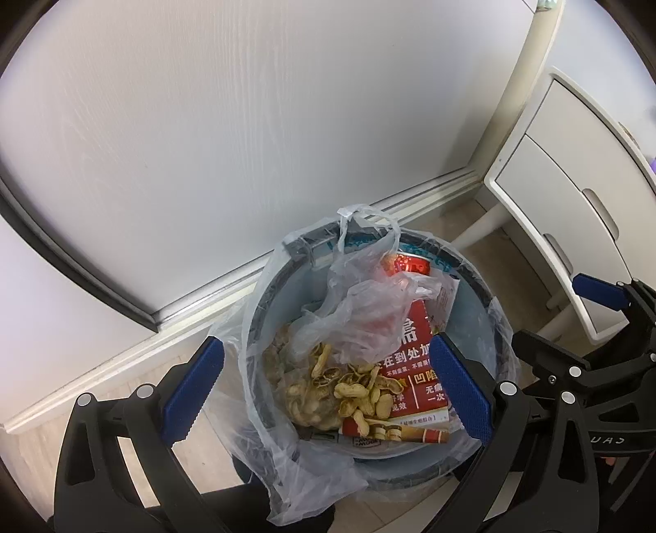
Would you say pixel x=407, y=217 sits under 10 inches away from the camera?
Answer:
no
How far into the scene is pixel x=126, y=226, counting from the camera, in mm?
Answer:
225 millimetres
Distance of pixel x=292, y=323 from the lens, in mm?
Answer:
230 millimetres
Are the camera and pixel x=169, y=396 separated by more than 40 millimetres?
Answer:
yes
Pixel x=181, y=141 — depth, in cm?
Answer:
19.6 centimetres
